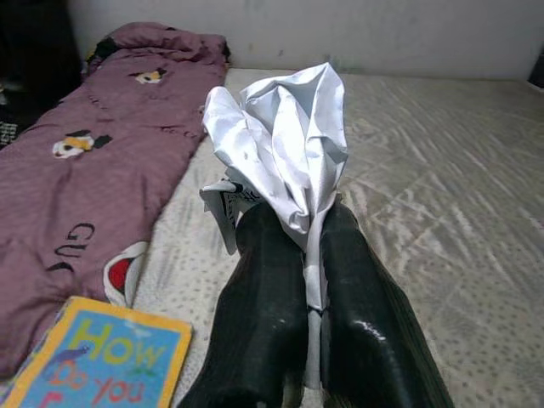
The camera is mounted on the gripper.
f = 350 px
What depth would a depth sensor at the camera report for the crumpled white paper wrapper at column 285, row 157? Use a full sentence.
The distance between the lens and the crumpled white paper wrapper at column 285, row 157 is 88 mm.
Which sits further from the lens, the surface at column 295, row 82 or the surface at column 199, row 348? Use a full sentence.
Of the surface at column 199, row 348 and the surface at column 295, row 82, the more remote from the camera is the surface at column 199, row 348.
Tell me how far into the scene the surface at column 44, row 134 sits, measured from the camera. Use a full sentence.
The surface at column 44, row 134 lies at roughly 832 mm from the camera.
Could you estimate how far the surface at column 291, row 252 is from the camera? Use a full sentence.
Relative to the camera, the surface at column 291, row 252 sits at a depth of 69 mm.
Range to the surface at column 316, row 201? Use a full sentence.
In this image, the depth of the surface at column 316, row 201 is roughly 78 mm.
i need the depth for the surface at column 51, row 332
Use a full sentence.
The camera's distance to the surface at column 51, row 332 comes out to 419 mm.
Estimate how far the crumpled white paper wrapper at column 285, row 157 lies from the surface at column 295, row 82 in the physical scene. Use a full sentence.
From the surface at column 295, row 82 to the crumpled white paper wrapper at column 285, row 157 it is 28 mm.
